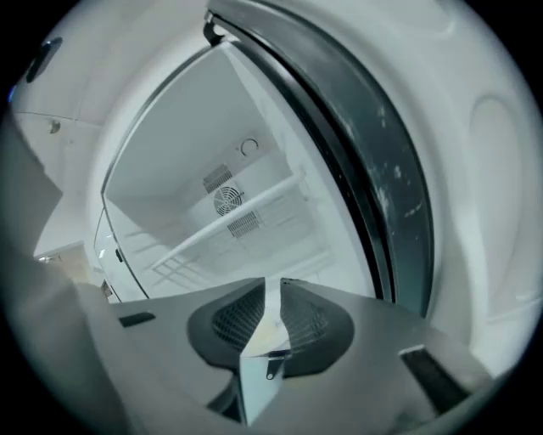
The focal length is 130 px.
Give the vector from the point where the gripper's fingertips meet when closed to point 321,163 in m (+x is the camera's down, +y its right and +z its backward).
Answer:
(-0.093, 0.045, 0.015)

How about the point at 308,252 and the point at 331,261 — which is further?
the point at 308,252

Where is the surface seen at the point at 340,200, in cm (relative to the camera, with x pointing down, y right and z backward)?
(-1.2, 5.4, -9.4)

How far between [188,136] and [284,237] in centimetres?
30.6

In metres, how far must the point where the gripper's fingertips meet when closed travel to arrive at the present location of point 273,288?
0.23

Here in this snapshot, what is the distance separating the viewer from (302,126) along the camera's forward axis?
0.09 m

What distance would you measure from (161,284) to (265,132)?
1.366 feet

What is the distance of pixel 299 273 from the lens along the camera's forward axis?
11.78 inches

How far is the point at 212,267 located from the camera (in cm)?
36.4

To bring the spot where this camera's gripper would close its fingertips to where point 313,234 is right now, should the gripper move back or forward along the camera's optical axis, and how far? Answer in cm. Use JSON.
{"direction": "forward", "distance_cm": 20.2}

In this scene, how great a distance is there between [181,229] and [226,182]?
19.7cm

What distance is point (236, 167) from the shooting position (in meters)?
0.30

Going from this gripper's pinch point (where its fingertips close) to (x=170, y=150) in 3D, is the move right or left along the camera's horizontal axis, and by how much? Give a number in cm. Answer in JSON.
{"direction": "left", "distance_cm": 19.2}

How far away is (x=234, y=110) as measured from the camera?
192 millimetres

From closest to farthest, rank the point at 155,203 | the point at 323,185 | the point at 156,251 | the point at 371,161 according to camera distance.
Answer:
the point at 371,161 < the point at 323,185 < the point at 156,251 < the point at 155,203

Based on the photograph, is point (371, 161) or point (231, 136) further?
point (231, 136)

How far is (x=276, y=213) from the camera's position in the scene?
0.31m

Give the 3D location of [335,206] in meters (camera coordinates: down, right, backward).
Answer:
(-0.008, 0.053, -0.101)

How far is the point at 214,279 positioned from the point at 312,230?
0.32 m

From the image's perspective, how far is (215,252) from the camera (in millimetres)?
357

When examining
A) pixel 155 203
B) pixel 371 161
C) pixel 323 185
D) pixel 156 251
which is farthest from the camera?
pixel 155 203

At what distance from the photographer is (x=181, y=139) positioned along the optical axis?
0.19m

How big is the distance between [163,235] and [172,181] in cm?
14.4

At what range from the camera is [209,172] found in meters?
0.31

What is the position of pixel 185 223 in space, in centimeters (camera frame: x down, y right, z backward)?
(2.5, -26.6, -34.7)

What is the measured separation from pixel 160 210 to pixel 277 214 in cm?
31.9

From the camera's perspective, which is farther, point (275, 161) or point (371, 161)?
point (275, 161)
